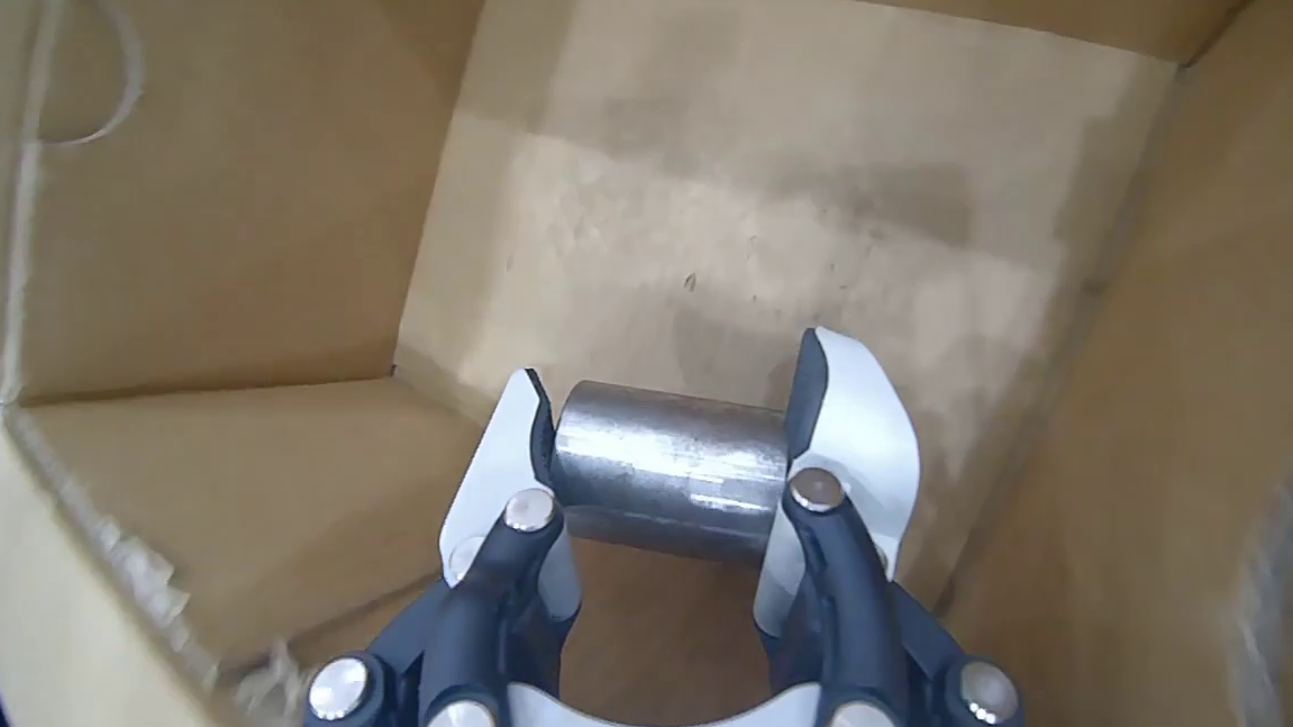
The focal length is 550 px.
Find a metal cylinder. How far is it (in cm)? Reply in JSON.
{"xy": [652, 470], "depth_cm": 11.1}
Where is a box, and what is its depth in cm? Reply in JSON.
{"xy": [382, 87], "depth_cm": 23.9}
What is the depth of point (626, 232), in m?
0.235
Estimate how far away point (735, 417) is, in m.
0.118
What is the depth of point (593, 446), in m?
0.113
